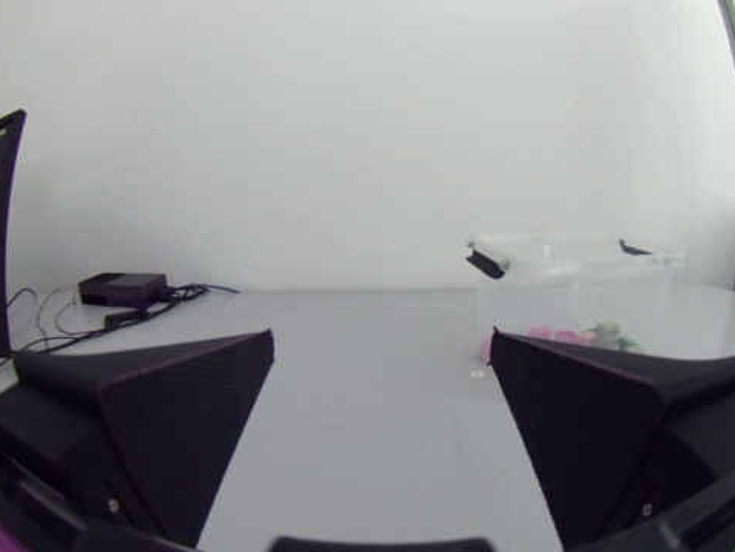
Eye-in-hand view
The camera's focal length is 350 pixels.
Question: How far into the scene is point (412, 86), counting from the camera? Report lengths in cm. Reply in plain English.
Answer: The camera sees point (412, 86) at a depth of 68.9cm.

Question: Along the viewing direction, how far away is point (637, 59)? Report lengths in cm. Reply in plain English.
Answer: Along the camera's viewing axis, point (637, 59) is 62.6cm out.

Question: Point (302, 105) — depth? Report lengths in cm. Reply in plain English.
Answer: The depth at point (302, 105) is 70.3cm.

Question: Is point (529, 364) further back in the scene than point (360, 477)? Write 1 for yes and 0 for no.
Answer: 0

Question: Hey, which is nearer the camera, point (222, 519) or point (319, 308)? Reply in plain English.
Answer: Of point (319, 308) and point (222, 519), the one nearer the lens is point (222, 519).

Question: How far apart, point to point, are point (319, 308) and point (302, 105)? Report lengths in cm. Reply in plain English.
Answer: The segment joining point (319, 308) and point (302, 105) has a length of 45.1cm.

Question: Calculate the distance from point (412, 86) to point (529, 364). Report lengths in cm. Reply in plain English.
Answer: The Euclidean distance from point (412, 86) to point (529, 364) measures 75.4cm.

